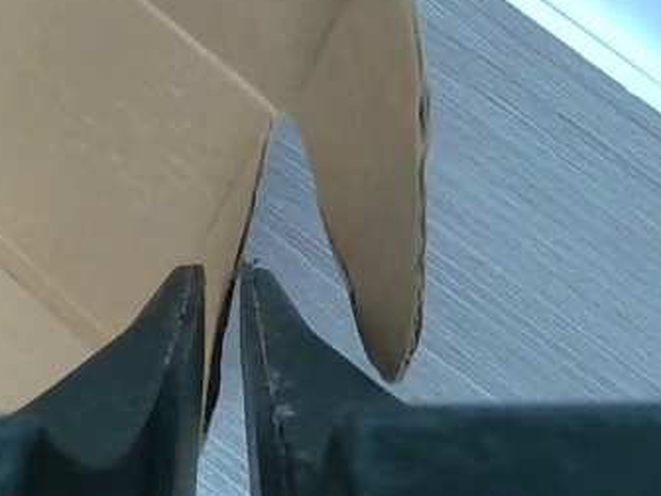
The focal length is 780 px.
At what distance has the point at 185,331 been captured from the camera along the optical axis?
0.113 metres

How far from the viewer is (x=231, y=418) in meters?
0.376

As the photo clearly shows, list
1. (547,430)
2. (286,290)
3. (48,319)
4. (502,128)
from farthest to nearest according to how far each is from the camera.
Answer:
1. (502,128)
2. (286,290)
3. (48,319)
4. (547,430)

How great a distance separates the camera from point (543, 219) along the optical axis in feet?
1.436

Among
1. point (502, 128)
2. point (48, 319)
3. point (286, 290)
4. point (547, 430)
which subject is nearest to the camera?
point (547, 430)

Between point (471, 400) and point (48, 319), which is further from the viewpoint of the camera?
point (471, 400)

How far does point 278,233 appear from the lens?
1.306 feet

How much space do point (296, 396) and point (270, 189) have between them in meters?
0.322

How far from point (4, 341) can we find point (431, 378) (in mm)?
211

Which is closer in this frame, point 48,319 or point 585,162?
point 48,319

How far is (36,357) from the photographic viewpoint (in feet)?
1.161

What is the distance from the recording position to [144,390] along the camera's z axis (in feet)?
0.282

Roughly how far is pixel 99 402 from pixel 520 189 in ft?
1.250

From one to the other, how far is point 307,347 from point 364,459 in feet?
0.210

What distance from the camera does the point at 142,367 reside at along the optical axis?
0.305ft

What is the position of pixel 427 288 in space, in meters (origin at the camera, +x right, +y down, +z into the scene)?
(0.049, 0.020, 0.414)

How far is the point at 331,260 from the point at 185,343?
29.3 cm

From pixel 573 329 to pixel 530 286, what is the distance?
3.1 centimetres

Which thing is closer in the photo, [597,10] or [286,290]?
[286,290]

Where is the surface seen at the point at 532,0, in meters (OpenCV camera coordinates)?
(0.118, -0.146, 0.463)

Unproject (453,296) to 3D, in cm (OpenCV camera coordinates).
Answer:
(6.2, 2.4, 41.7)

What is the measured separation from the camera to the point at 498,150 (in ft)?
1.439

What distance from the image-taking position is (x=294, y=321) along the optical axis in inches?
4.42
